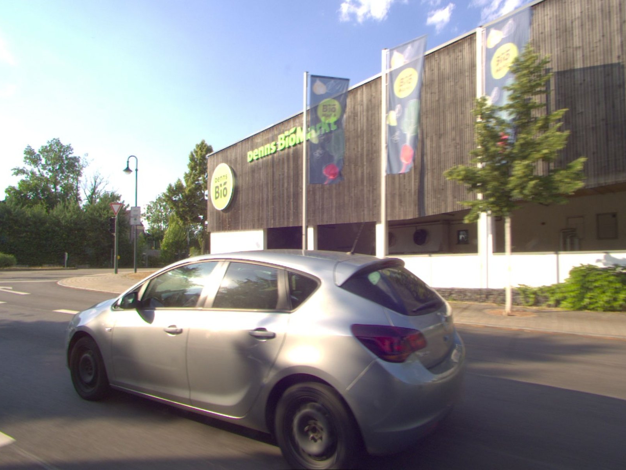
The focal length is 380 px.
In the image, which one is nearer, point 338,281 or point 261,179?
point 338,281

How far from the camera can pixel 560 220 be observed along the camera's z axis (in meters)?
16.6

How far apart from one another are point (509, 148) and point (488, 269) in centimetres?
509

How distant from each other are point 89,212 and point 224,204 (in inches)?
907

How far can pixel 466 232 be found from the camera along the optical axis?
21.3 meters

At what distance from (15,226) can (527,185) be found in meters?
45.1

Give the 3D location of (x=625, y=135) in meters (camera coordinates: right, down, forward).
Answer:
(8.26, -2.53, 10.00)

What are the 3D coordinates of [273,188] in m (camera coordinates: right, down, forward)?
(-2.28, -2.57, 22.21)

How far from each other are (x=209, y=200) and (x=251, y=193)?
5.72 meters

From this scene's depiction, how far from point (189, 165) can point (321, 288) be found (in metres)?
30.4

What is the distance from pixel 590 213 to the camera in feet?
51.7

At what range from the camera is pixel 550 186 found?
8354 millimetres

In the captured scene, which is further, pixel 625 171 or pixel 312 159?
pixel 312 159

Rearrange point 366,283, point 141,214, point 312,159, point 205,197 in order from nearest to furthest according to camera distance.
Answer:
point 366,283 < point 312,159 < point 141,214 < point 205,197

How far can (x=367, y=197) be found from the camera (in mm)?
16735

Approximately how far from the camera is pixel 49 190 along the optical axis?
59371 mm

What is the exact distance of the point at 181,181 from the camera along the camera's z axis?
29767 mm

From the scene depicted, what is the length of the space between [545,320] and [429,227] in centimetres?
1307

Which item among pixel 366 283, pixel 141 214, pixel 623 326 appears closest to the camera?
pixel 366 283

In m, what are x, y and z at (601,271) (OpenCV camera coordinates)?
(6.78, 0.82, 8.84)

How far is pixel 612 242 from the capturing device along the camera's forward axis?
1519cm

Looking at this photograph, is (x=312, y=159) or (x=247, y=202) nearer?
(x=312, y=159)

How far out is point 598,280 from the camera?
28.7 ft
